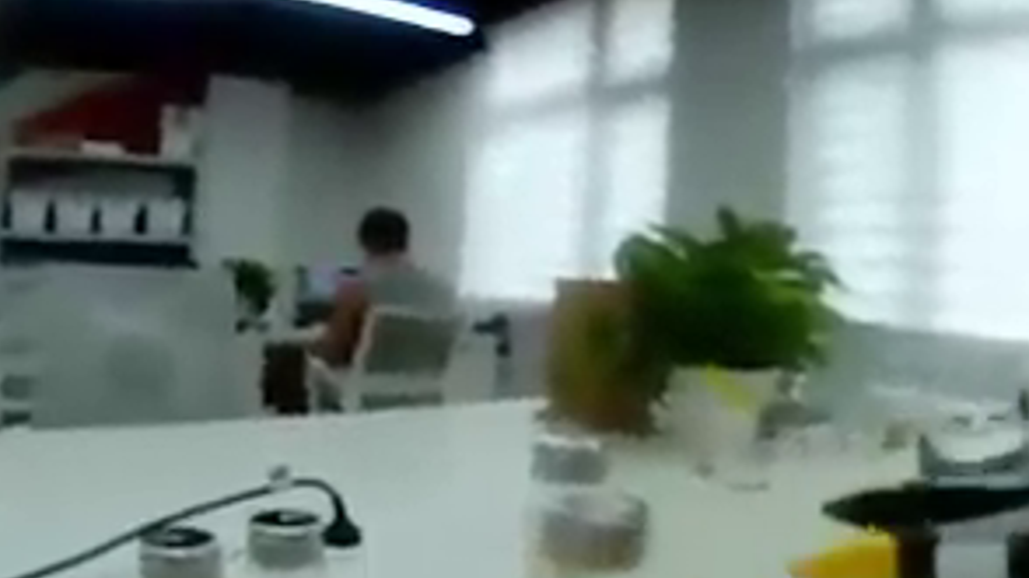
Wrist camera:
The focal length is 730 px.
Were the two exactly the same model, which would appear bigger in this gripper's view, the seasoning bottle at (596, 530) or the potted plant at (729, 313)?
the seasoning bottle

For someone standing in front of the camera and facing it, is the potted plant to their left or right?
left

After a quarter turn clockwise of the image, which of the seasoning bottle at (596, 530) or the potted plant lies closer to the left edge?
the seasoning bottle

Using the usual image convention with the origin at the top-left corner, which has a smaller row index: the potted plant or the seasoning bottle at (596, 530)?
the potted plant

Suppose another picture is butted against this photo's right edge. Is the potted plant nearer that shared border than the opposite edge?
yes

